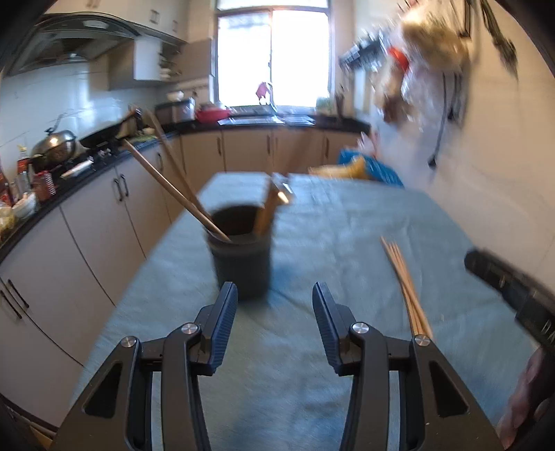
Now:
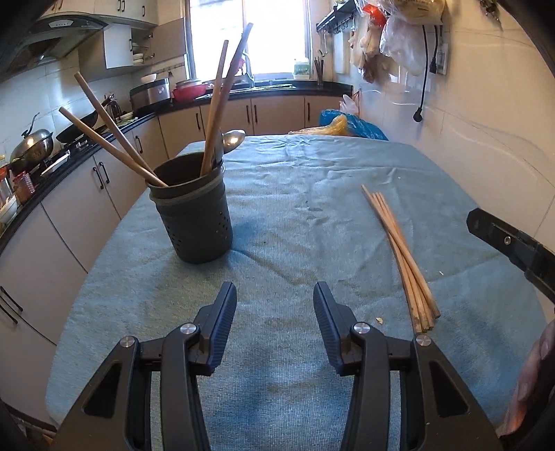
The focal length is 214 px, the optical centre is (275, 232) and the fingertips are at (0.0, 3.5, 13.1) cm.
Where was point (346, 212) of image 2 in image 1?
[367, 263]
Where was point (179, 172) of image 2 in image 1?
[230, 221]
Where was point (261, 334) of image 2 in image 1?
[300, 365]
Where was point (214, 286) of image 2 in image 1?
[256, 322]
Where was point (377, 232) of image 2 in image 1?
[392, 282]
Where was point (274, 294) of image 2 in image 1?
[309, 332]
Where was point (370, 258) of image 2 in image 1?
[386, 305]
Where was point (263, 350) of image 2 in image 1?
[302, 378]
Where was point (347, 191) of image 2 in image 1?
[367, 242]
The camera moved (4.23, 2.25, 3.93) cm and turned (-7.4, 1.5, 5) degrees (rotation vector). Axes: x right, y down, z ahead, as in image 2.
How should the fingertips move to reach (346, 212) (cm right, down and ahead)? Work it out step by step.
In image 1: (367, 263)
Lens distortion: too large to triangulate
Depth ≈ 28.8 cm
Right of the camera ≈ 10.0 cm
Down from the camera ≈ -2.8 cm
Offset = (right, down, depth) − fingertips = (10.0, -2.8, 28.8) − (0.0, 3.5, 13.1) = (10.0, -6.3, 15.7) cm
Between the fingers? no
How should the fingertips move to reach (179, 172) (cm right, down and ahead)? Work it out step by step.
In image 1: (230, 221)
Lens distortion: too large to triangulate
Depth ≈ 21.7 cm
Right of the camera ≈ -10.9 cm
Down from the camera ≈ -6.7 cm
Offset = (right, down, depth) − fingertips = (-10.9, -6.7, 21.7) − (0.0, 3.5, 13.1) = (-10.9, -10.2, 8.6) cm
Between the fingers? no
